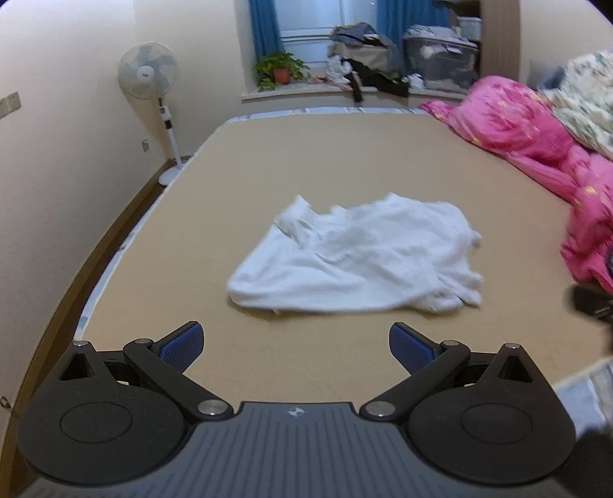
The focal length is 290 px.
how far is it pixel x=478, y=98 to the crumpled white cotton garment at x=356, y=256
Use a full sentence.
The actual distance between pixel x=478, y=98 and the crumpled white cotton garment at x=356, y=256 is close to 120.1 centimeters.
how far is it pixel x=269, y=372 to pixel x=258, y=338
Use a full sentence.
The actual distance between pixel x=269, y=372 and pixel x=258, y=338 is close to 6.9 centimeters.
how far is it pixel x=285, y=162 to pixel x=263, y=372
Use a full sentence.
The actual distance between pixel x=285, y=162 and pixel x=263, y=372 is close to 76.1 centimeters.
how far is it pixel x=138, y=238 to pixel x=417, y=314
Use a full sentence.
The actual distance between pixel x=138, y=238 and pixel x=417, y=314 is close to 72.6 centimeters.
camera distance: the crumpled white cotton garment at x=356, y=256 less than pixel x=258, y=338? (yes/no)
no
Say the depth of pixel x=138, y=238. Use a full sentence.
The estimated depth of pixel x=138, y=238 from the camera is 71.7 centimeters.
